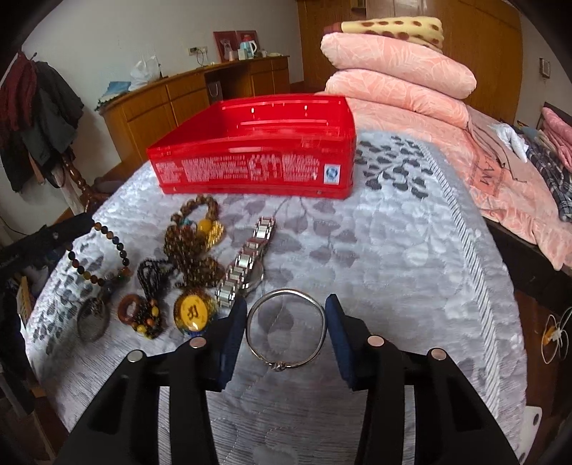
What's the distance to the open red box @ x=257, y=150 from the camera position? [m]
0.192

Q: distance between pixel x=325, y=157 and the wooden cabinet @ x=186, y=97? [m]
1.718

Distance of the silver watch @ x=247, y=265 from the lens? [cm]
16.1

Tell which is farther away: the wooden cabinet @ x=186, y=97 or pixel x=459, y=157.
wooden cabinet @ x=186, y=97

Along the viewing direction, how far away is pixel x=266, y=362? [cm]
12.2

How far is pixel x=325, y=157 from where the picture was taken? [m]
0.186

